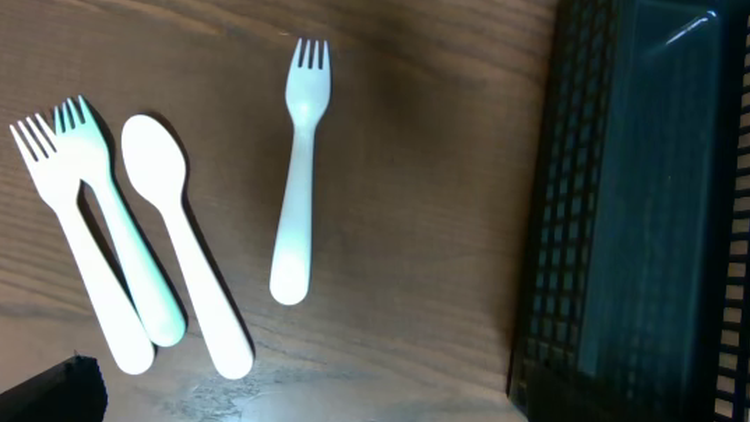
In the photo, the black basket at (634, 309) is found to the right of the gripper.
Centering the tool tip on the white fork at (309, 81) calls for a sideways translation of 1 mm right.
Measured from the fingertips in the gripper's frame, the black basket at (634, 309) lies 191 mm right, 89 mm down and 143 mm forward.
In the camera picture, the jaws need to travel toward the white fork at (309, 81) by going up.
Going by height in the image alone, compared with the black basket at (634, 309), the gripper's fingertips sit lower.
